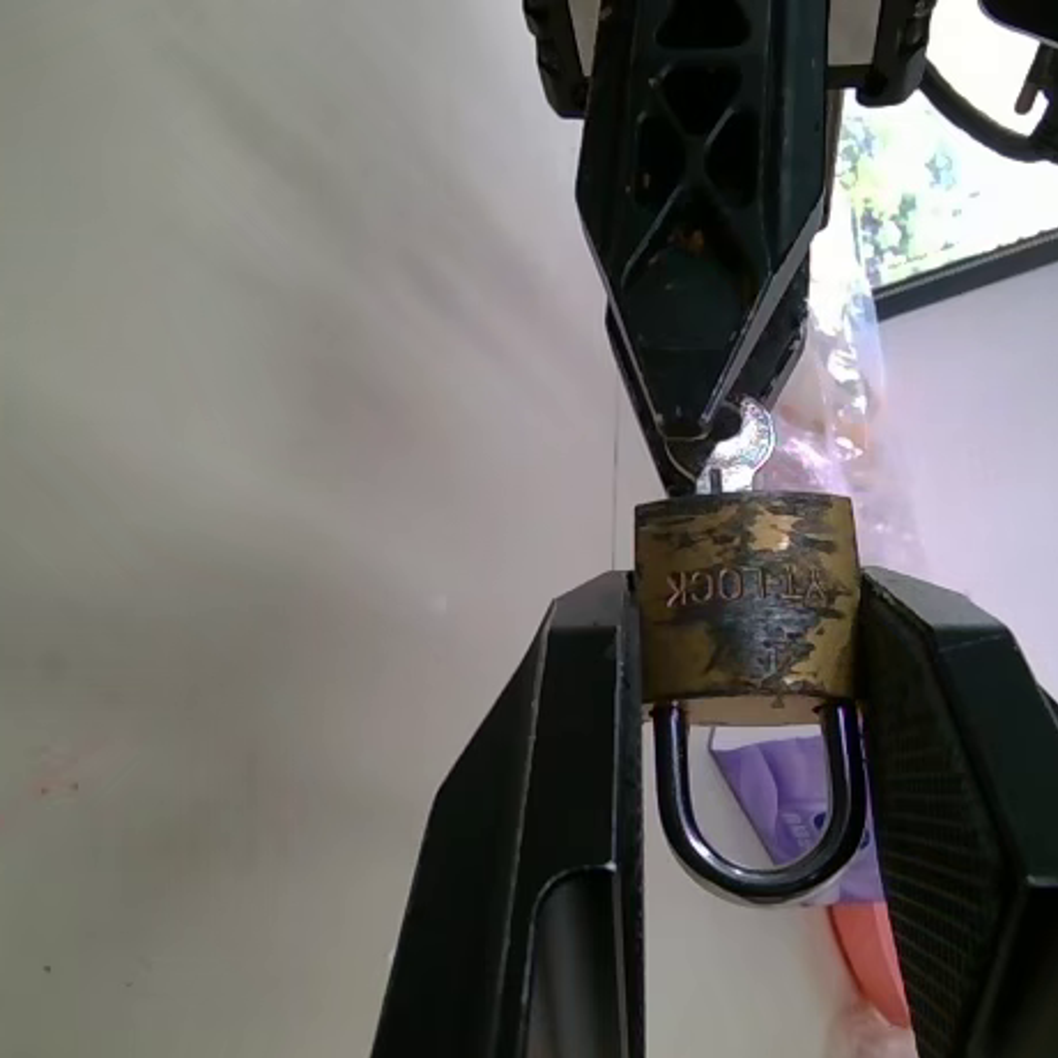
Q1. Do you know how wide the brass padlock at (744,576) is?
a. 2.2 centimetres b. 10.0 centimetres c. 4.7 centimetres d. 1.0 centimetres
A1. a. 2.2 centimetres

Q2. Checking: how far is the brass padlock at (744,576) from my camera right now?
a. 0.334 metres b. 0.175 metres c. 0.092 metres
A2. c. 0.092 metres

